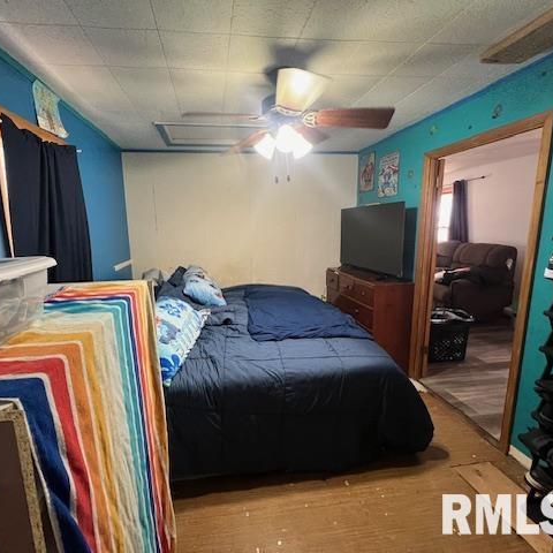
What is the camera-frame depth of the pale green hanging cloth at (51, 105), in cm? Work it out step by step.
Edge pixels: (34, 80), (65, 139)
Physical size across the line of sight ≈ 41.6 cm
Size in pixels = √((65 − 34)² + (139 − 80)²) = 67 px
Focal length ≈ 310 px
Distance from the camera = focal length × physical size ÷ size in pixels = 310 × 41.6 ÷ 67 = 192.5 cm
